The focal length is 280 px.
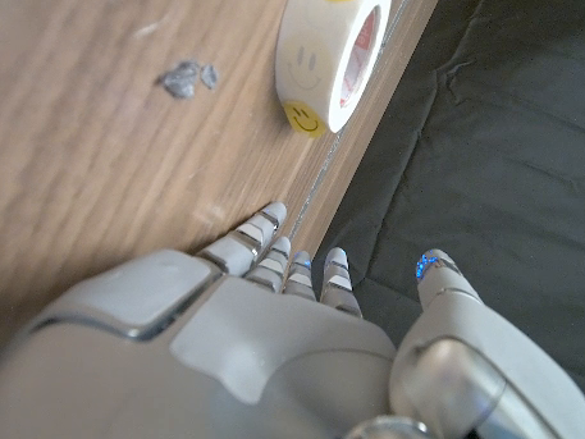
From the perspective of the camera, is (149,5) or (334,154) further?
(334,154)

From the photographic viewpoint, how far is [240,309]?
6.9 centimetres

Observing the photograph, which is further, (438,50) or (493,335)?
(438,50)

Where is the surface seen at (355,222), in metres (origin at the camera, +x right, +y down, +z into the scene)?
(0.123, 0.005, 0.536)

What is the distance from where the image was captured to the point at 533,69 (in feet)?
1.60

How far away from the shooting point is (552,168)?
464mm

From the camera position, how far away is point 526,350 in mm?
56

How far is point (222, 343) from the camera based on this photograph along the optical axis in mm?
61

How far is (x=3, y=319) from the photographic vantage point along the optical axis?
73mm

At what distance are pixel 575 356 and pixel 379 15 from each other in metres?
0.63

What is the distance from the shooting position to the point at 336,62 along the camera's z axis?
0.11 m

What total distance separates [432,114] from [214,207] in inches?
20.59

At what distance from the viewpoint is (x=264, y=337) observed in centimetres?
6.5

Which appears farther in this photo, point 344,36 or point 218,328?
point 344,36

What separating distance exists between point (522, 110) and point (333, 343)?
0.62 meters

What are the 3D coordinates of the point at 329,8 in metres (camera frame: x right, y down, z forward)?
(0.015, -0.074, 0.110)

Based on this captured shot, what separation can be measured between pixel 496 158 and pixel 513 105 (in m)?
0.10
